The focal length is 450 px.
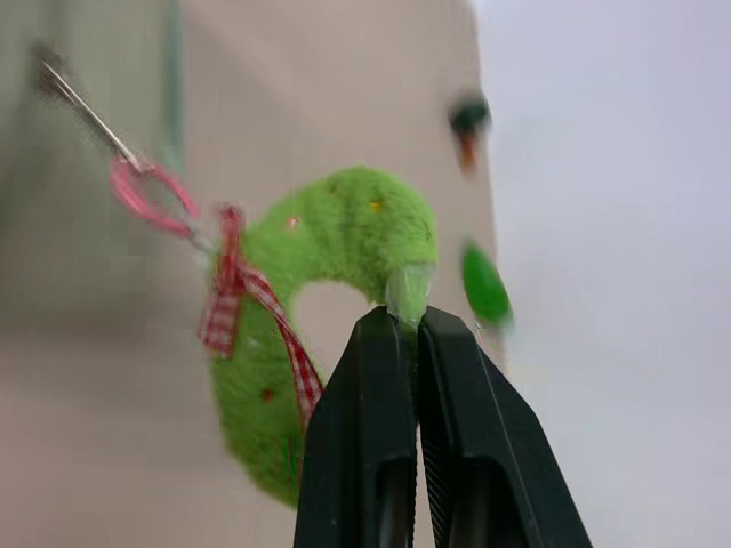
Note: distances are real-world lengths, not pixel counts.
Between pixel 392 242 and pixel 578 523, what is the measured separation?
6.0cm

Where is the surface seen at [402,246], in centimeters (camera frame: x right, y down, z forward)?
(0.9, -0.6, 9.6)

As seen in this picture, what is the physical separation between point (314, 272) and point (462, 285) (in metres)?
0.474

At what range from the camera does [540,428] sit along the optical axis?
0.065m

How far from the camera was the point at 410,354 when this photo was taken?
0.083 metres

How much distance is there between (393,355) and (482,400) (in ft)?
0.051

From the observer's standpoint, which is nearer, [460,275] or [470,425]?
[470,425]

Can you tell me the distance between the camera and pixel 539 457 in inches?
2.40

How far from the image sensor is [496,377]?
0.235ft

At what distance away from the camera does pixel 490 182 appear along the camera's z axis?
0.668 metres

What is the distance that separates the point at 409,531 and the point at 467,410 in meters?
0.019

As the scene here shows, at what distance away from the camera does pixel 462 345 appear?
0.075m

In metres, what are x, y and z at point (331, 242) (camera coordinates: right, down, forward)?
(-0.007, -0.007, 0.108)

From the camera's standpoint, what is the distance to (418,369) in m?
0.081

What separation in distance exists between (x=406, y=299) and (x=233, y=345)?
50 mm

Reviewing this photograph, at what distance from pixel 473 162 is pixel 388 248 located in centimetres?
63.5

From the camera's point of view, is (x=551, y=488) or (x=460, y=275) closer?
(x=551, y=488)

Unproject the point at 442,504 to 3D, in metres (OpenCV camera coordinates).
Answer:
(0.012, 0.035, 0.067)

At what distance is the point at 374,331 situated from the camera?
0.080 m

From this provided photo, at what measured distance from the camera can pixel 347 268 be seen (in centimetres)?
10.6
